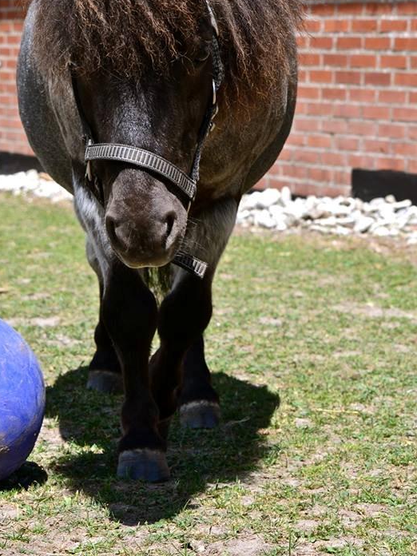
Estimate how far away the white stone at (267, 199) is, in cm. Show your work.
Endpoints: (257, 197), (280, 197)
Real span ≈ 18.1 cm
Apparent span = 280 − 257 = 23 px
Focal length ≈ 1060 px
Distance = focal length × real span ÷ apparent span = 1060 × 18.1 ÷ 23 = 834.2 cm
